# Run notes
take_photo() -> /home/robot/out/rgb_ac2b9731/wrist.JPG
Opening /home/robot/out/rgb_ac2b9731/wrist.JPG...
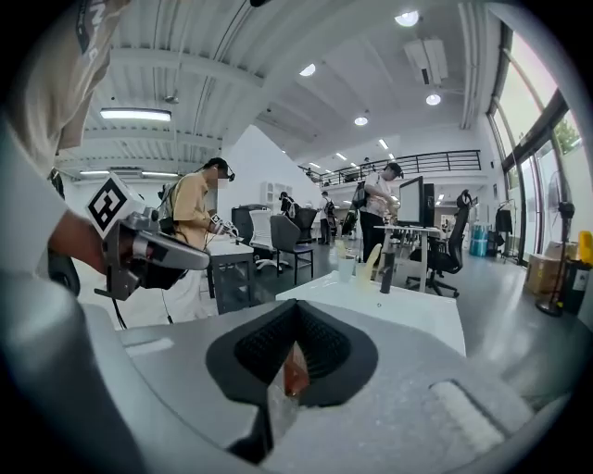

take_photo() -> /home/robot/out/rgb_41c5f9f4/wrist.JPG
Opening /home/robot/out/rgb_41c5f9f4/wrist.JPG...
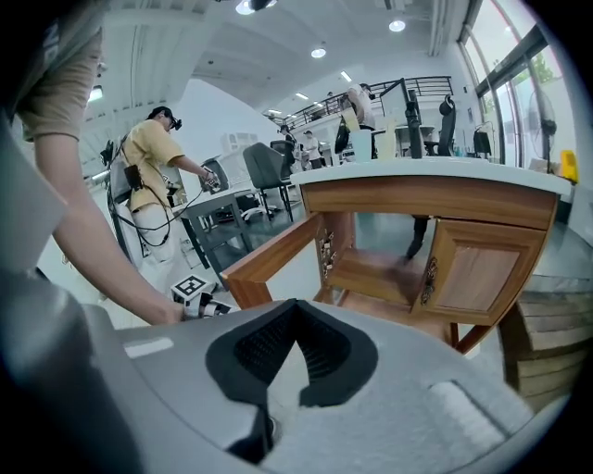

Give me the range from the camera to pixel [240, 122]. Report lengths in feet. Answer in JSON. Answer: {"value_ft": 9.4}
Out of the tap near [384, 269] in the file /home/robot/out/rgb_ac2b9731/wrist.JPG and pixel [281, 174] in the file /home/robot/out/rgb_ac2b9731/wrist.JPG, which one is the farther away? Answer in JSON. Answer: {"value": "pixel [281, 174] in the file /home/robot/out/rgb_ac2b9731/wrist.JPG"}
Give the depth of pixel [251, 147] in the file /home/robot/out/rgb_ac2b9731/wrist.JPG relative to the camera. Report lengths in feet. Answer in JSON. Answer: {"value_ft": 10.3}
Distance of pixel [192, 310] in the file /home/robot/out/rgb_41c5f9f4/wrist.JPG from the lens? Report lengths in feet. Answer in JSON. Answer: {"value_ft": 0.7}
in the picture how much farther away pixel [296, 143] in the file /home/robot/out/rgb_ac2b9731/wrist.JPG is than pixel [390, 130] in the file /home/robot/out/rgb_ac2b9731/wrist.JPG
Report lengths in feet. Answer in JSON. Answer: {"value_ft": 9.0}
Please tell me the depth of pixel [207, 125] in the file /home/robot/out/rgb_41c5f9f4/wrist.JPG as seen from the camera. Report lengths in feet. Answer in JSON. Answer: {"value_ft": 7.2}
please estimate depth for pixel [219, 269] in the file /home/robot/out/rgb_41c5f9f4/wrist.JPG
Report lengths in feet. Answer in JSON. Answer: {"value_ft": 3.2}
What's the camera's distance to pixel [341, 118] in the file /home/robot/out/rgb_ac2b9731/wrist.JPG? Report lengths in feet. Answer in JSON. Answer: {"value_ft": 15.9}
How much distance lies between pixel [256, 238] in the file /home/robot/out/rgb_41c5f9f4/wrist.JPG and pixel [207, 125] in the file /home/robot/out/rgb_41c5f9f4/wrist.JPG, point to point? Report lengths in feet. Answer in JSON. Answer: {"value_ft": 9.4}
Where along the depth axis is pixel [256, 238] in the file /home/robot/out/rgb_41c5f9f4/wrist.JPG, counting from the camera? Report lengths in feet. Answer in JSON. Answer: {"value_ft": 4.4}
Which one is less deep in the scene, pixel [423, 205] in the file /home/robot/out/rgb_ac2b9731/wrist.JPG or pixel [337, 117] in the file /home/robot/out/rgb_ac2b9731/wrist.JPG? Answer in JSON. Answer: {"value": "pixel [423, 205] in the file /home/robot/out/rgb_ac2b9731/wrist.JPG"}
